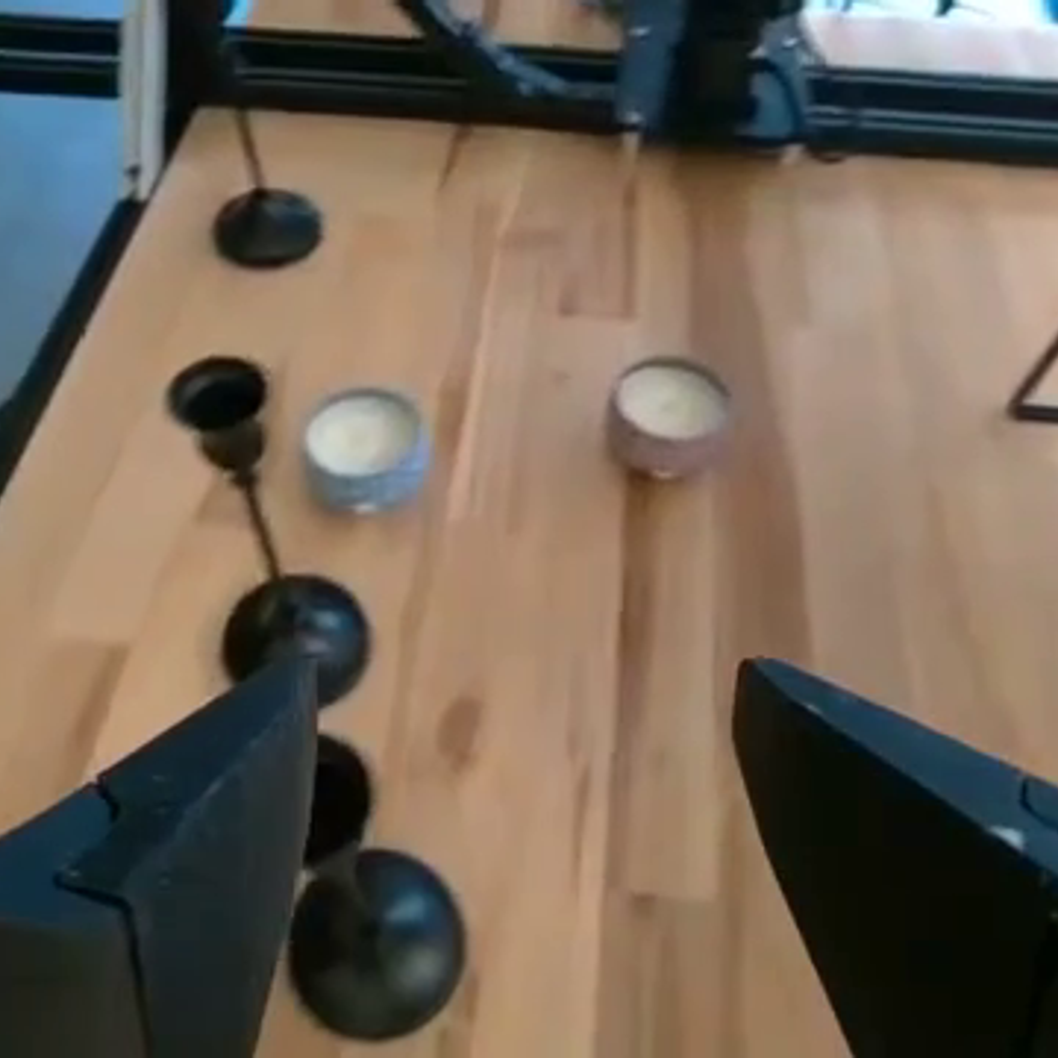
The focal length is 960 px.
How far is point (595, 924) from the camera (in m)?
0.37
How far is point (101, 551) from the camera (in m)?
0.47
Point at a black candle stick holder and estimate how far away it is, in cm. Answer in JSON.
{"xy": [301, 612], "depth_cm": 42.5}
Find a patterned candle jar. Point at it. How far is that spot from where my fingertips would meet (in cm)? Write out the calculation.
Where the fingertips would meet: pixel (548, 696), depth ≈ 10.9 cm
Patterned candle jar: pixel (365, 439), depth ≈ 48.0 cm
Forward = object depth - fingertip depth = 48.0 - 10.9 = 37.1 cm
Right of the fingertips ≈ -5.5 cm
Down from the fingertips ≈ -6.6 cm
Straight-line distance = sqrt(forward^2 + right^2 + down^2) = sqrt(37.1^2 + (-5.5)^2 + (-6.6)^2) = 38.1 cm
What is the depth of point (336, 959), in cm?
35.1
